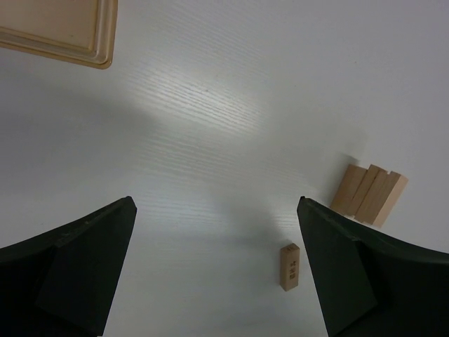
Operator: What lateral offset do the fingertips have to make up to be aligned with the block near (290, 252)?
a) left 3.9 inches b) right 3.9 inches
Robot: b
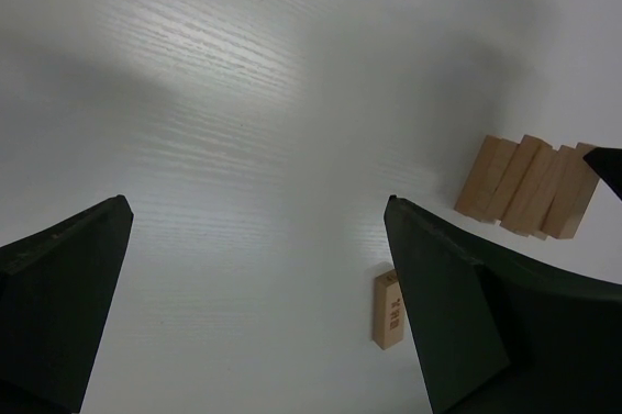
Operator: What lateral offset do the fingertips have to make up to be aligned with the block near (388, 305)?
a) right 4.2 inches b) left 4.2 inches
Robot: a
